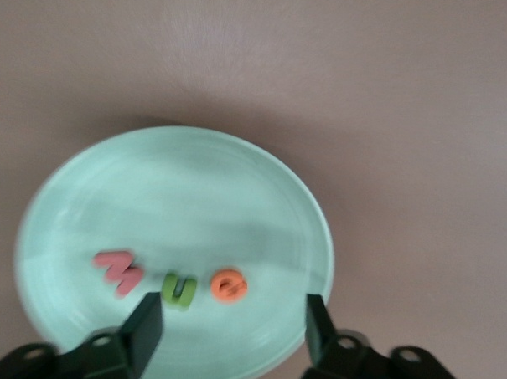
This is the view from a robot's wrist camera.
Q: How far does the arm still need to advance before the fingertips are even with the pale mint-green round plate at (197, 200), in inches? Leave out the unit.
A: 2.4
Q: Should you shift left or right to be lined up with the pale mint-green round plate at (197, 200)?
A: left
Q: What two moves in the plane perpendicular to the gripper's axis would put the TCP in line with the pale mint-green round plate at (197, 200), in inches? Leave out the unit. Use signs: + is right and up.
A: -1.2, 1.8
